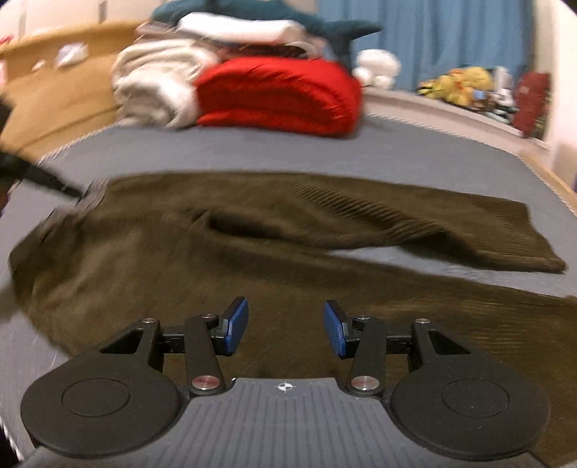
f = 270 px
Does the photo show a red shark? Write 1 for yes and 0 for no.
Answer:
0
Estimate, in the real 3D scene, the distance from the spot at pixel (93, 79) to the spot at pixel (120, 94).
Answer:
Taking depth into account, the spot at pixel (93, 79) and the spot at pixel (120, 94) are 7.3 inches apart.
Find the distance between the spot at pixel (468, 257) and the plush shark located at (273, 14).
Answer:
Taking depth into account, the spot at pixel (468, 257) and the plush shark located at (273, 14) are 41.1 inches apart.
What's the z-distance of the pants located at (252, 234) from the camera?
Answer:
The distance from the camera to the pants located at (252, 234) is 12.4 inches.
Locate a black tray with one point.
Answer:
I can't spot any black tray.
